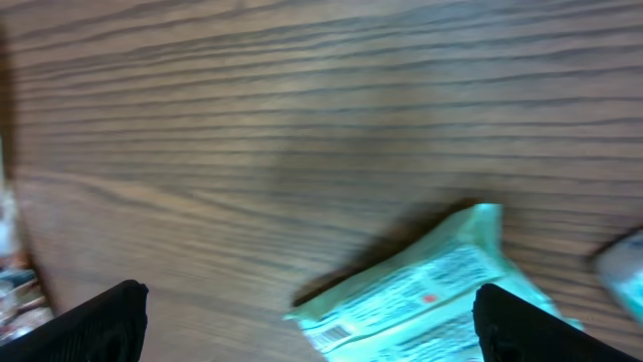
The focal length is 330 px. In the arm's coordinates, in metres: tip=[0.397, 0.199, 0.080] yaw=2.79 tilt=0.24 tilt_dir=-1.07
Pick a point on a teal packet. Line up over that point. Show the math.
Teal packet: pixel (394, 316)
Where the gripper would land: (348, 203)
Gap right in the image ≈ 0.026 m
Gap up in the image ≈ -0.045 m
Image right, in the arm's axes = (cos(yaw), sin(yaw)) = (cos(2.79), sin(2.79)) = (-0.939, 0.344)
Image up, in the arm's axes = (-sin(yaw), cos(yaw)) = (-0.344, -0.939)
Move = gap right · image right + gap up · image up = 0.026 · (-0.939, 0.344) + (-0.045) · (-0.344, -0.939) = (-0.009, 0.051) m
Target = tip + move = (0.397, 0.199) + (-0.009, 0.051) = (0.388, 0.250) m
Distance to move = √((-0.009)² + 0.051²) = 0.052 m
Lined up to begin with (within 0.02 m)? 0.052 ≥ 0.02, so no
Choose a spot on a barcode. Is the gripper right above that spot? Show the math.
Barcode: pixel (334, 335)
Where the gripper would land: (348, 203)
Gap right in the image ≈ -0.003 m
Gap up in the image ≈ -0.064 m
Image right, in the arm's axes = (cos(yaw), sin(yaw)) = (cos(2.79), sin(2.79)) = (-0.939, 0.344)
Image up, in the arm's axes = (-sin(yaw), cos(yaw)) = (-0.344, -0.939)
Move = gap right · image right + gap up · image up = -0.003 · (-0.939, 0.344) + (-0.064) · (-0.344, -0.939) = (0.025, 0.059) m
Target = tip + move = (0.397, 0.199) + (0.025, 0.059) = (0.422, 0.258) m
Distance to move = √(0.025² + 0.059²) = 0.064 m
Lined up (within 0.02 m)? 0.064 ≥ 0.02, so no
